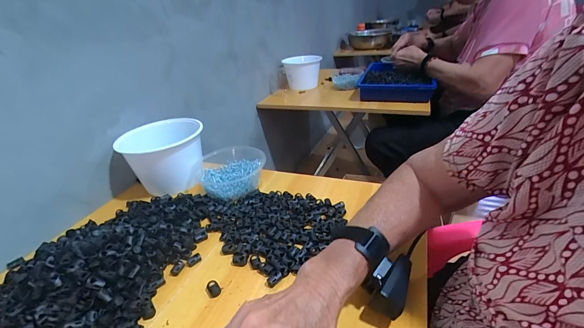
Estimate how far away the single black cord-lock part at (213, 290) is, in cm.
37.1
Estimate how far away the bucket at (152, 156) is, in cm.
59.3
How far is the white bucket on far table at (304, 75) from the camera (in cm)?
121.0
